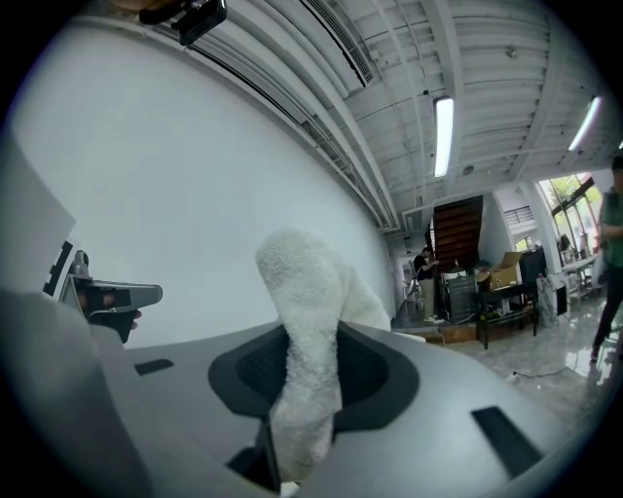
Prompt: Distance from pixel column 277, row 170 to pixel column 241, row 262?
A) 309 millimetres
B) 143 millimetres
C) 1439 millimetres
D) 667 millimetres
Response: D

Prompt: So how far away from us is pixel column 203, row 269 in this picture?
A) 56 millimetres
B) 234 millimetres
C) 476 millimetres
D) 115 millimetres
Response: C

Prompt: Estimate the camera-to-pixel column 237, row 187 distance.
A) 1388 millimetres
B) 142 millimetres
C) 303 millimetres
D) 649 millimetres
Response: D

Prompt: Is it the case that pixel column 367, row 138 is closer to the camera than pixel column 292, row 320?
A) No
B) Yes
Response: A

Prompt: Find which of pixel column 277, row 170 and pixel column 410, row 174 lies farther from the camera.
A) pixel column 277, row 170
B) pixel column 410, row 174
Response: B

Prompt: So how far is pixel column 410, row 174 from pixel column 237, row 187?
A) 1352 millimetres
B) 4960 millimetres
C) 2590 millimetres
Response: C

